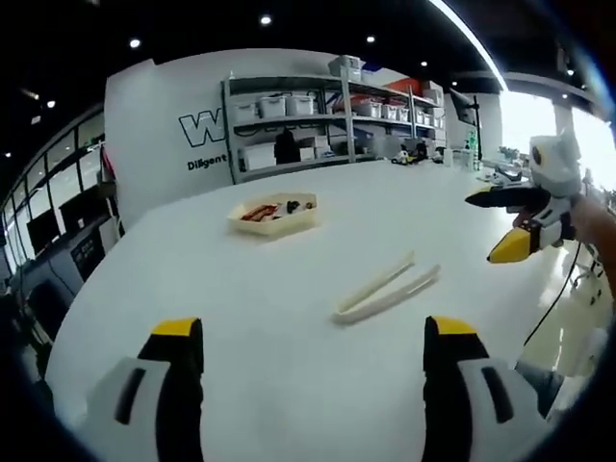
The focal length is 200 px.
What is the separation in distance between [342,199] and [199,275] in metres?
0.40

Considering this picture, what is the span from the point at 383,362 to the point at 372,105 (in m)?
3.08

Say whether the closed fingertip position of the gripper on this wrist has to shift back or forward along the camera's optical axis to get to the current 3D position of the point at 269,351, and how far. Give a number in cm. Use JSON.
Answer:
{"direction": "forward", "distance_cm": 3.3}

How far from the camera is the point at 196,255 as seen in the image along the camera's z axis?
1.102ft

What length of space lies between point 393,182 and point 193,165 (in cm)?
235.0

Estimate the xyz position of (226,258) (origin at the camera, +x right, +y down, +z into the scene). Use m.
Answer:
(-0.144, 0.045, 0.320)

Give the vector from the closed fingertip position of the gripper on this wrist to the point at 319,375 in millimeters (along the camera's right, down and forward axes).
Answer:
(8, 64, 7)

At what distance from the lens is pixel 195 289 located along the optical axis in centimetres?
24.6

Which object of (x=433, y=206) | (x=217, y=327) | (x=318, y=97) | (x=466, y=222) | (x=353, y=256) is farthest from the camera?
(x=318, y=97)

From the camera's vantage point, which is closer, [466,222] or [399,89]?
[466,222]

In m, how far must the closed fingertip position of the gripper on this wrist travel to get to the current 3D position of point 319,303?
0.09

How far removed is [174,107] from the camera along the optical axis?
1.71 m

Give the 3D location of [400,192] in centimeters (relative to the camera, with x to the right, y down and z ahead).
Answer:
(26.7, -12.0, 56.7)

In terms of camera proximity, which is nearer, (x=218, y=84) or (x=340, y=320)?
(x=340, y=320)

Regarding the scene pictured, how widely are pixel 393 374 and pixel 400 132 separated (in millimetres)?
3902

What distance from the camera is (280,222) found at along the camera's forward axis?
36.5 cm

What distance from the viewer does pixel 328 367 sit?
5.45 inches

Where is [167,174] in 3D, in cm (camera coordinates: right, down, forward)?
(-174.8, -69.1, 193.8)

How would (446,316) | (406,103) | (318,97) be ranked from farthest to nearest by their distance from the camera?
(406,103)
(318,97)
(446,316)

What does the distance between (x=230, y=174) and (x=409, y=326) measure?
8.671 ft

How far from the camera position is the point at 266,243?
1.154ft

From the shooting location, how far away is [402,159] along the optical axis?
1088mm

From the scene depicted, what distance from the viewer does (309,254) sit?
12.02 inches

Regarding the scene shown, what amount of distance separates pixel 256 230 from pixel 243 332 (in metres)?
0.22

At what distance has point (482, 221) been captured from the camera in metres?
0.33

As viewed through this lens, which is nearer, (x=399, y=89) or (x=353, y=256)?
(x=353, y=256)

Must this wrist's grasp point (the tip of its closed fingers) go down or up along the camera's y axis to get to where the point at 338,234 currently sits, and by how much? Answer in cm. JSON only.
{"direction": "up", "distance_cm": 4.6}
